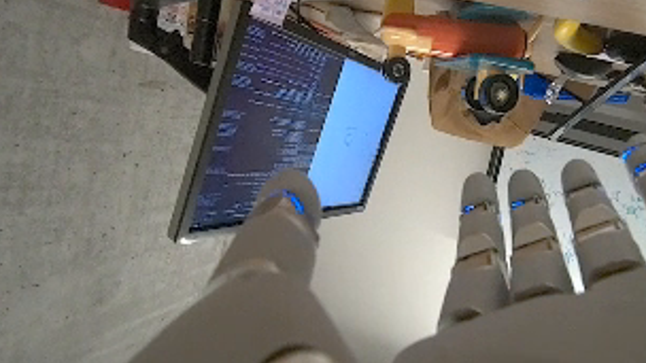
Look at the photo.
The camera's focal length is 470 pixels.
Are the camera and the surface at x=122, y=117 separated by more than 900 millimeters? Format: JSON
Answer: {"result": true}
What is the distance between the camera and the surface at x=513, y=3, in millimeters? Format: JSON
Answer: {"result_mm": 529}
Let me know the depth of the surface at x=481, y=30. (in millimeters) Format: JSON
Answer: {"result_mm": 691}
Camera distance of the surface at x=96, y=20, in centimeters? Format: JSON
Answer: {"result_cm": 127.3}
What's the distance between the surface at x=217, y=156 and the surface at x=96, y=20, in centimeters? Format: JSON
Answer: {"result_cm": 66.7}
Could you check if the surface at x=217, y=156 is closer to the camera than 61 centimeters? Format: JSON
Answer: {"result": false}
